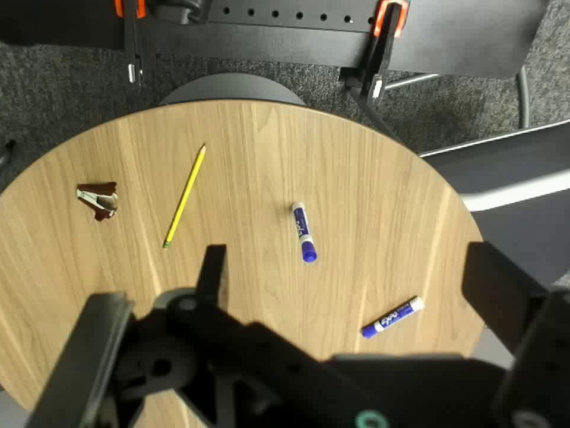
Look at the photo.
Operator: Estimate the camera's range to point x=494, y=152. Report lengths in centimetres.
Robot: Approximately 92.4 centimetres.
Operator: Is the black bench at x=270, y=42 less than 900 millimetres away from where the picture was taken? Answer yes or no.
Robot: Yes.
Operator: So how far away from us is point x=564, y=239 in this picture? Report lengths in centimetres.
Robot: Approximately 100.9 centimetres.
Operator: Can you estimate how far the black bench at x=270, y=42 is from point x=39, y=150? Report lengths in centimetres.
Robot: Approximately 105.1 centimetres.
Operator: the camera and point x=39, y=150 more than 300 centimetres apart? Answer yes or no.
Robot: No.
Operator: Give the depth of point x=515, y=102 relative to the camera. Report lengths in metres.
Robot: Approximately 1.330 metres.
